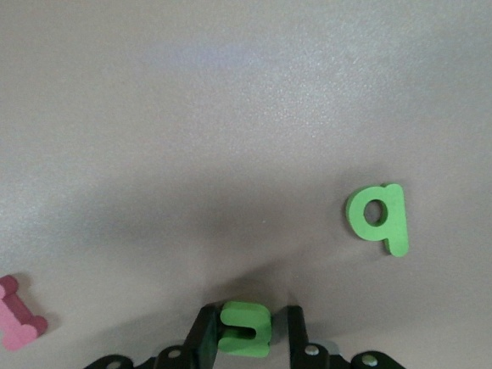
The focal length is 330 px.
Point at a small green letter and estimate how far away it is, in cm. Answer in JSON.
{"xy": [388, 229], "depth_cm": 14.0}
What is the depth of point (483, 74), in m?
0.137
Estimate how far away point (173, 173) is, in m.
0.143
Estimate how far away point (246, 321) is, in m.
0.146
